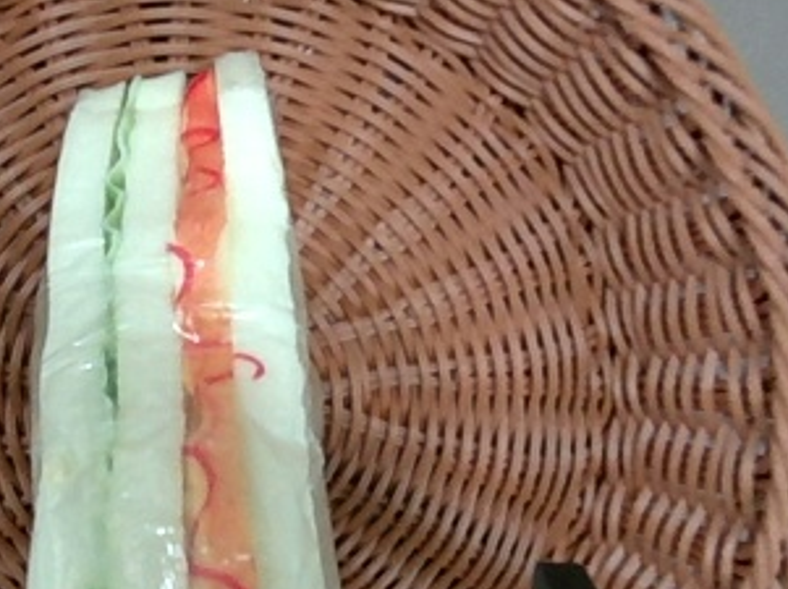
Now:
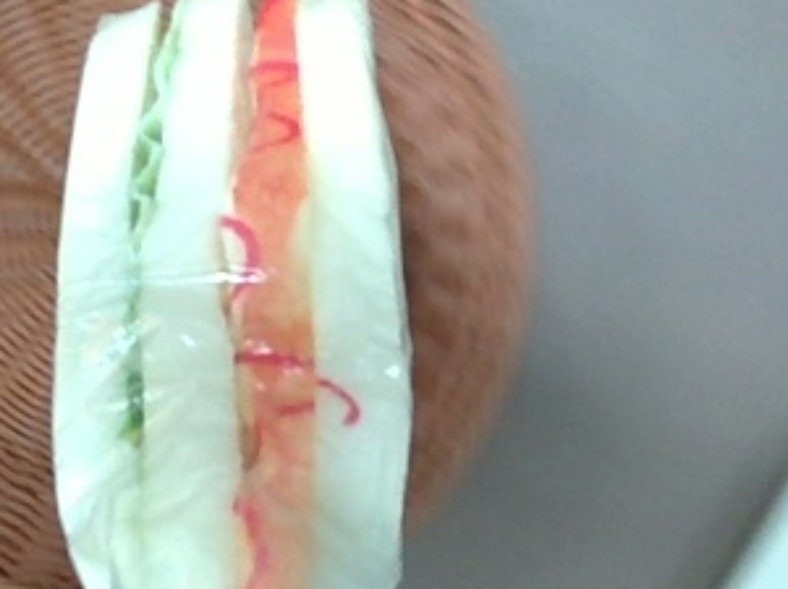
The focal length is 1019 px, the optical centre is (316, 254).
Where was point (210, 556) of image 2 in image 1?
moved
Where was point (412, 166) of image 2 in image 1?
[614, 371]
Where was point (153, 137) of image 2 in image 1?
moved
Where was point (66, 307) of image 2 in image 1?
moved
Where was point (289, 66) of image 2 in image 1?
moved
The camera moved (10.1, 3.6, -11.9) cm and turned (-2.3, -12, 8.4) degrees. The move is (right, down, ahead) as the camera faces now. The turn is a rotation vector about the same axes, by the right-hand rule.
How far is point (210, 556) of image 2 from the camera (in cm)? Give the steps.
In image 1: it moved, so can't triangulate
Depth ≈ 12.0 cm
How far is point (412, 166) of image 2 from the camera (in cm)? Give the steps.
In image 1: (614, 371)
Lens distortion: small
With the camera's turn undone = (614, 371) rotated by (2.3, 12, -8.4) degrees = (875, 273)
Parallax in x = 875 - 412 = 463 px
Pixels from centre = 875 - 316 = 559 px
Depth = (focal length · move right - pixels from centre · move ahead) / parallax = (1019 · 10.1 - 559 · (-11.9)) / 463 = (10291.9 - (-6652.1)) / 463 = 16944 / 463 = 36.6 cm
